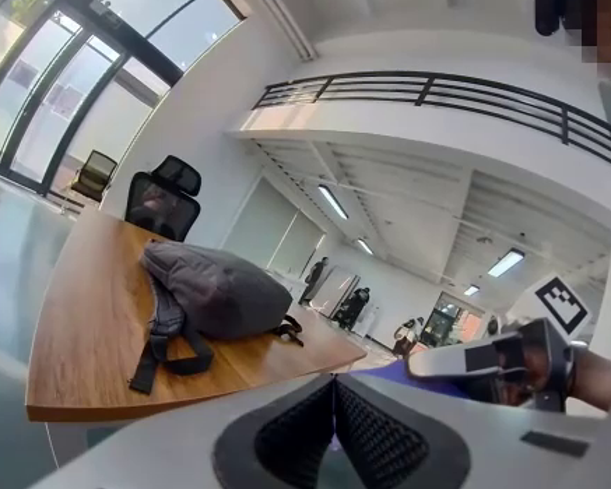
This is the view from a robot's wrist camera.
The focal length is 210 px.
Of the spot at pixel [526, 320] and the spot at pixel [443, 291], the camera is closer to the spot at pixel [526, 320].
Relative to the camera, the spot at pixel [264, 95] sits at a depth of 3.85 m.
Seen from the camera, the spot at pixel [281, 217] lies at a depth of 5.37 m.
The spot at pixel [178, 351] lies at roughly 0.31 m from the camera.
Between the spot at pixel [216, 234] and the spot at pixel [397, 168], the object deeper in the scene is the spot at pixel [216, 234].
